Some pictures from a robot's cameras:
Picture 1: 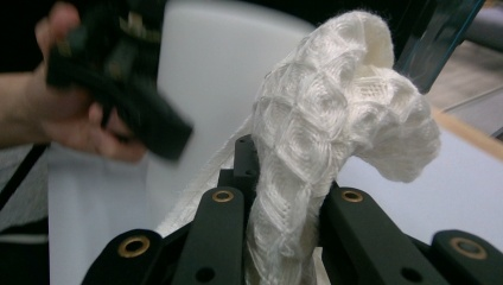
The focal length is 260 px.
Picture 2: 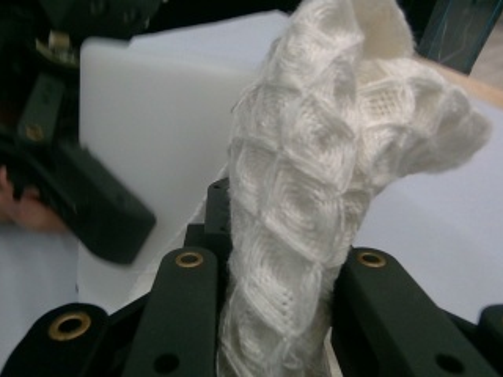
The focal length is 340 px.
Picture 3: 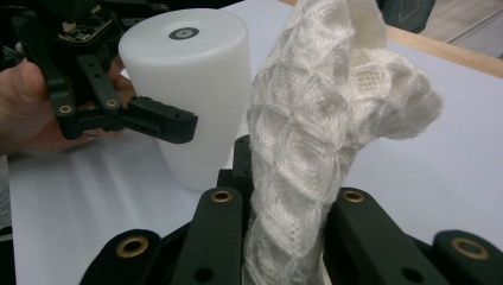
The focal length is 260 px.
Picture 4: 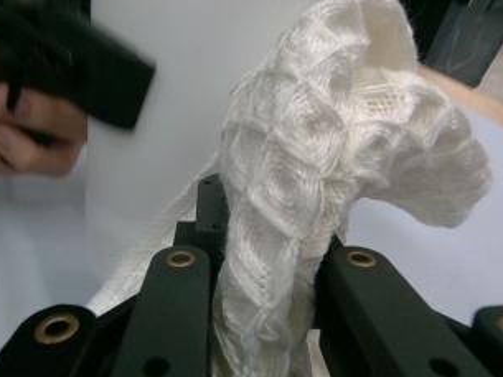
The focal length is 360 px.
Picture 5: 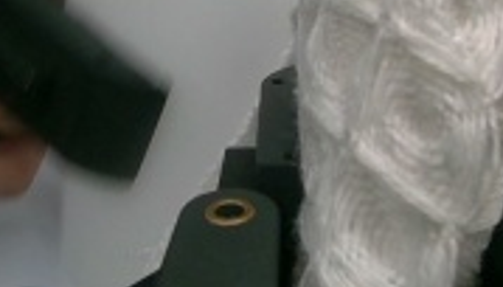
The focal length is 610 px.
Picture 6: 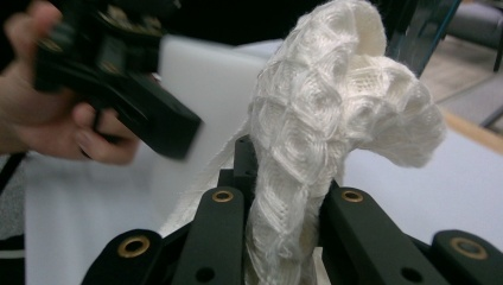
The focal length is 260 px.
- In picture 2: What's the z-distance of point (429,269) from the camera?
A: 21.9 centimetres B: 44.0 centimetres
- A
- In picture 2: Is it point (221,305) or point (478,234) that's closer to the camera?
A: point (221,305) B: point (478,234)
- A
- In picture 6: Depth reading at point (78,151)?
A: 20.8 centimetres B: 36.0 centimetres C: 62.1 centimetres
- A
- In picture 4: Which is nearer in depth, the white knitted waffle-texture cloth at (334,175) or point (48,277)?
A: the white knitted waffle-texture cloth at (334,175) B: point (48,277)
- A
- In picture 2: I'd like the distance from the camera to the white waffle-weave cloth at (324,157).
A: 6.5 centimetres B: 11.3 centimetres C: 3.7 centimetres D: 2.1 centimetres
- A
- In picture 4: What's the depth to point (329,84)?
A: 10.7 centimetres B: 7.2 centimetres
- B
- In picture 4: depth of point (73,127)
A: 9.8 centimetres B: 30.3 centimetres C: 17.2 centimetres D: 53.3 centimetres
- C
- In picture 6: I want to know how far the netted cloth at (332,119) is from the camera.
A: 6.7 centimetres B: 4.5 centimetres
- A
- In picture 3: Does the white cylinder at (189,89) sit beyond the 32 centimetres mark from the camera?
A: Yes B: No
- B
